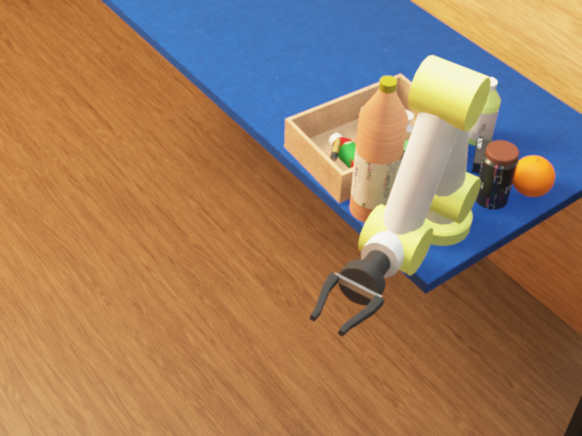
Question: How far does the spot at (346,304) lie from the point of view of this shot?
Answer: ~2.51 m

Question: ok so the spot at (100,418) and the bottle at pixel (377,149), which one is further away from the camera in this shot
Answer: the spot at (100,418)

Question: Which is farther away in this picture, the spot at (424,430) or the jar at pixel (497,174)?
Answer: the spot at (424,430)

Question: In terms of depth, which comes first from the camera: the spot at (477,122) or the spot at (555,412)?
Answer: the spot at (477,122)

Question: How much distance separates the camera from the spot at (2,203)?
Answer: ~2.74 m

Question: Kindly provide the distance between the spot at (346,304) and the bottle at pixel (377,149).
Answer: ~0.91 m

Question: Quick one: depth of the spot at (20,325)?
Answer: ~2.43 m

